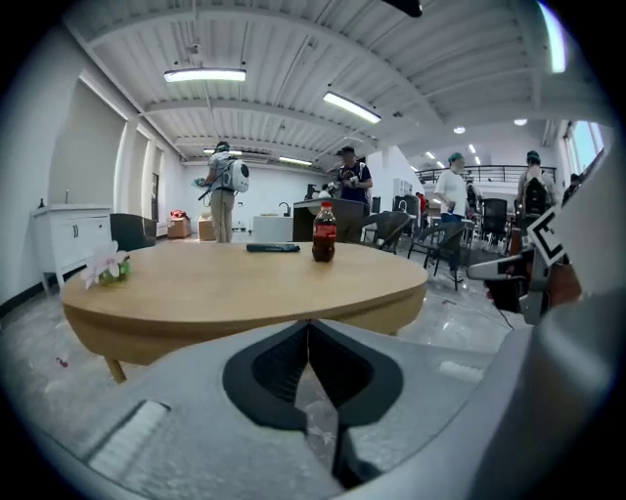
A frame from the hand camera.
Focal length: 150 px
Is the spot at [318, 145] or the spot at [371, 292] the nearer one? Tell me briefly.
The spot at [371, 292], by the look of it.
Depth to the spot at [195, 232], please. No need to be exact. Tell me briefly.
Roughly 13 ft from the viewpoint.
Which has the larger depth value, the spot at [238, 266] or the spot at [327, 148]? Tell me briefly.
The more distant is the spot at [327, 148].
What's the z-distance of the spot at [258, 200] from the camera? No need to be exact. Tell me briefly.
16 ft, roughly.
